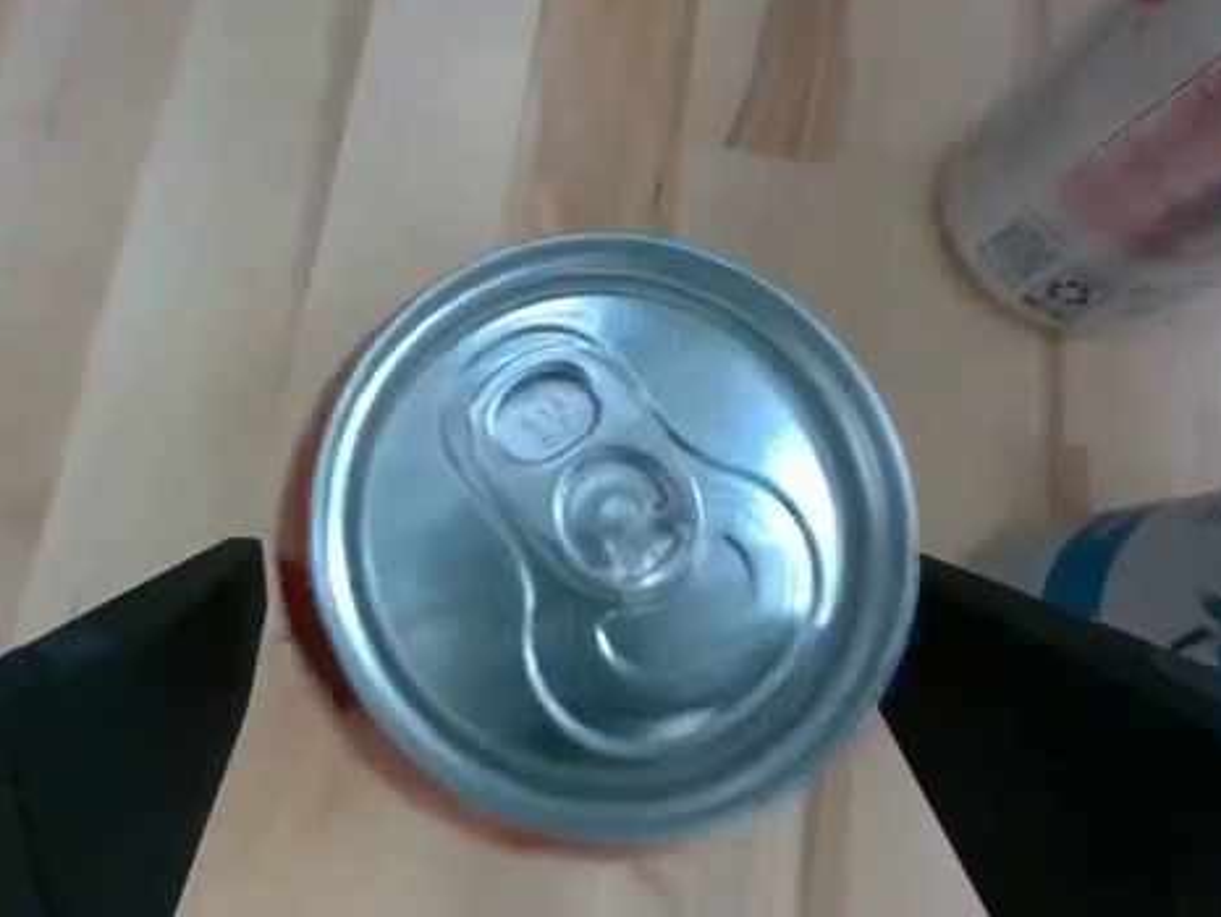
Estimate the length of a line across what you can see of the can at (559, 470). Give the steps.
Physical size ≈ 5.5 cm
Opposite edges: (451, 275), (750, 813)
Apparent size = √((750 − 451)² + (813 − 275)²) = 616 px
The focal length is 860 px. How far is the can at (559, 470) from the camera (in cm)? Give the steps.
Distance = focal length × physical size ÷ apparent size = 860 × 5.5 ÷ 616 = 7.7 cm
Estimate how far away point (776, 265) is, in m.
0.22
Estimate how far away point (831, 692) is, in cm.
7.6
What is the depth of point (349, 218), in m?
0.21
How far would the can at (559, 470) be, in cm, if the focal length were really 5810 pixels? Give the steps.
Distance = focal length × physical size ÷ apparent size = 5810 × 5.5 ÷ 616 = 51.9 cm
